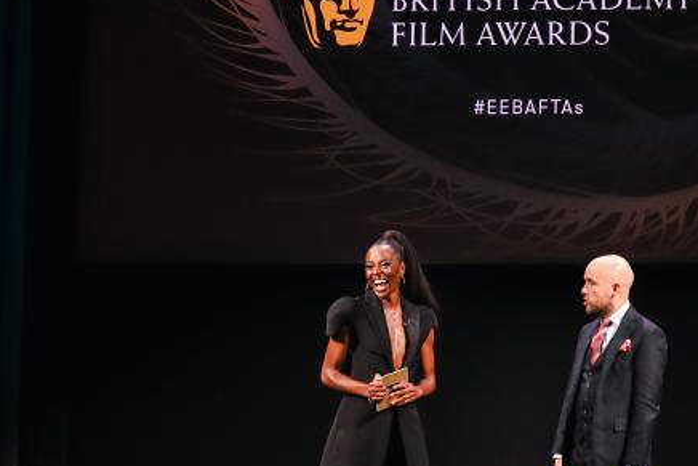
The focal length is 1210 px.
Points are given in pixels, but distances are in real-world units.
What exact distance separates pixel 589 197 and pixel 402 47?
3.50ft

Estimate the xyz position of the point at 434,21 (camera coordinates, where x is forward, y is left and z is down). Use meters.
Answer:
(5.34, -0.38, -0.94)

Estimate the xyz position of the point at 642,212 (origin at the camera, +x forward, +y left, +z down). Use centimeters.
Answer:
(514, -127, -9)

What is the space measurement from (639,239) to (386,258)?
4.96 feet

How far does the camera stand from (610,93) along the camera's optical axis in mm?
5195

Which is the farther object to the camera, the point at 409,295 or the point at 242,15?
the point at 242,15

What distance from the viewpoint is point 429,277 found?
559 cm

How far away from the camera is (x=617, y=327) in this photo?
12.9 ft

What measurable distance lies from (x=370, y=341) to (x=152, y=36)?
6.98 ft

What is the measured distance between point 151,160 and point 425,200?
1234 millimetres

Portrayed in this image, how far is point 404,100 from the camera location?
5.34 meters

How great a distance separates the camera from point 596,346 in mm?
3974

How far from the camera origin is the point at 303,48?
544 centimetres

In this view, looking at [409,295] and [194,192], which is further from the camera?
[194,192]

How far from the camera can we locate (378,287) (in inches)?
163

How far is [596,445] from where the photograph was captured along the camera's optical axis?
3.87 meters

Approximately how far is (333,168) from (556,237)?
3.36ft

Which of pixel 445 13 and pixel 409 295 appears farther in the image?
pixel 445 13

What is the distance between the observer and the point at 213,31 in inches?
217

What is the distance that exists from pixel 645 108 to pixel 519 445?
1624mm

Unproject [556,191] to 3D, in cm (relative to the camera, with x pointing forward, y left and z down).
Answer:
(521, -90, -18)
